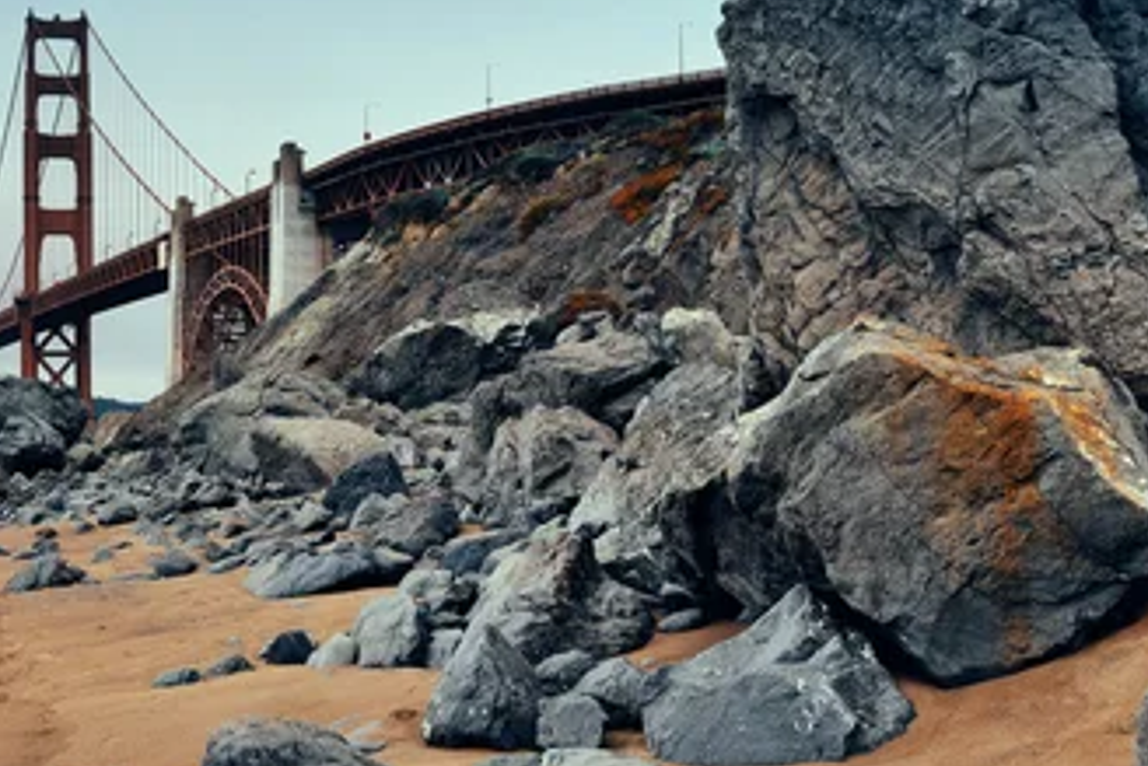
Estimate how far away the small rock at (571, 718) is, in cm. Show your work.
Opposite edges: (536, 721), (607, 721)
True span ≈ 30.5 cm
Span in pixels = 607 − 536 = 71 px
Focal length ≈ 1390 px
Distance from the camera = focal length × true span ÷ span in pixels = 1390 × 30.5 ÷ 71 = 597.1 cm
